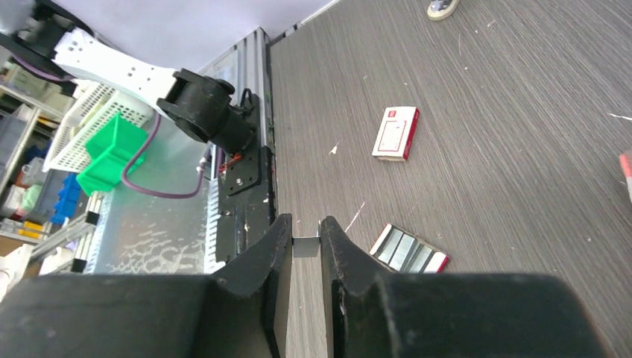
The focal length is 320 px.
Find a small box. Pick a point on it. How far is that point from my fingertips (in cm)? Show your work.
Where the fingertips would meet: at (305, 222), depth ≈ 14.9 cm
Small box: at (391, 148), depth ≈ 37.7 cm
Forward = object depth - fingertip depth = 37.7 - 14.9 = 22.8 cm
Right of the fingertips ≈ 9.6 cm
Down from the fingertips ≈ -5.8 cm
Distance = sqrt(forward^2 + right^2 + down^2) = sqrt(22.8^2 + 9.6^2 + (-5.8)^2) = 25.4 cm
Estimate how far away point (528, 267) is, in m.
0.267
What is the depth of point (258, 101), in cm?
57.4
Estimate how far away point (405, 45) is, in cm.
45.1
